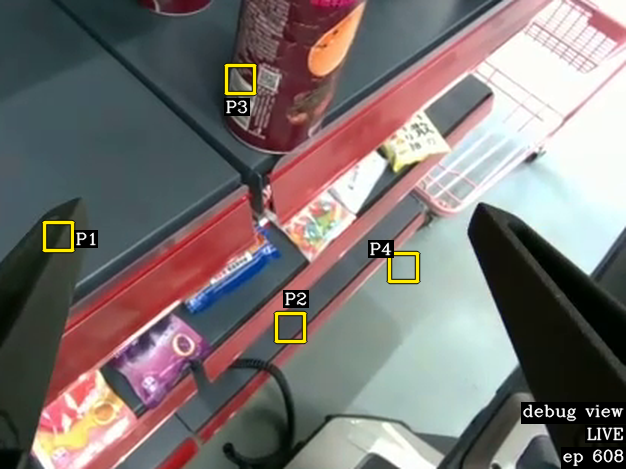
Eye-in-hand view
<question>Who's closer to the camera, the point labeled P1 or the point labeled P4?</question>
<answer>The point labeled P1.</answer>
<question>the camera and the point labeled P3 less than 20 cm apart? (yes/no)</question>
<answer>No.</answer>
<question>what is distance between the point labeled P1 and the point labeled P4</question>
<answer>About 140.8 cm.</answer>
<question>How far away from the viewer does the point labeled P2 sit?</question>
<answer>About 113.7 cm.</answer>
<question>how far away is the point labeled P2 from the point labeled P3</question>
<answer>About 90.8 cm.</answer>
